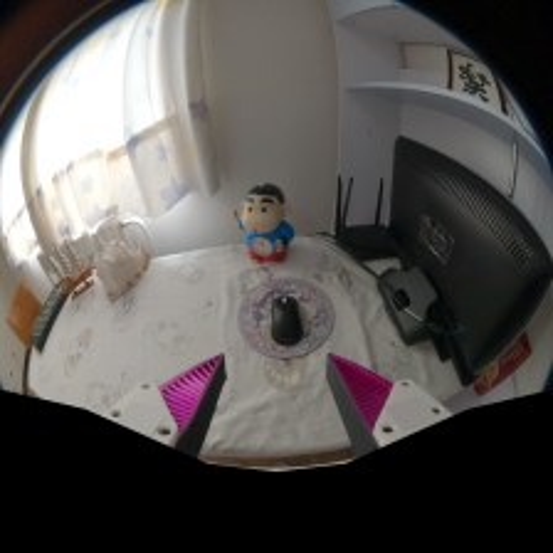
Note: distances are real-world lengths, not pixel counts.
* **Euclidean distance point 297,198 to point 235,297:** 0.52 metres
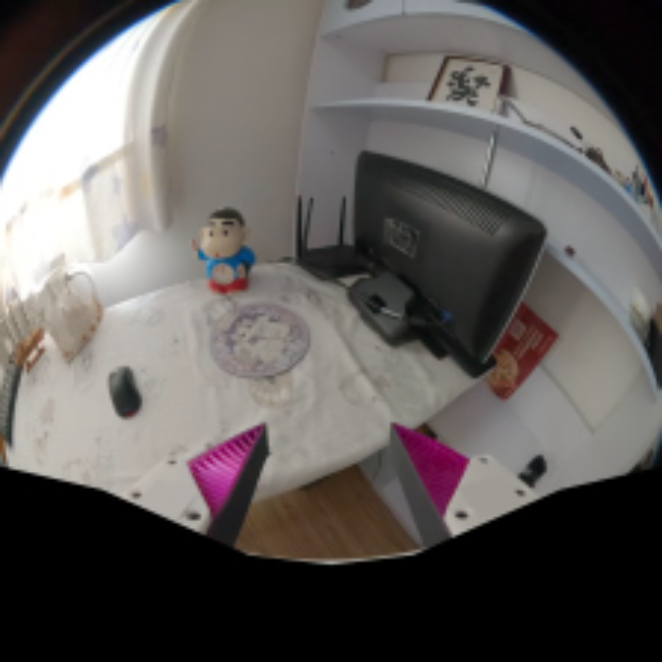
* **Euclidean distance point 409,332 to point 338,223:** 0.64 metres
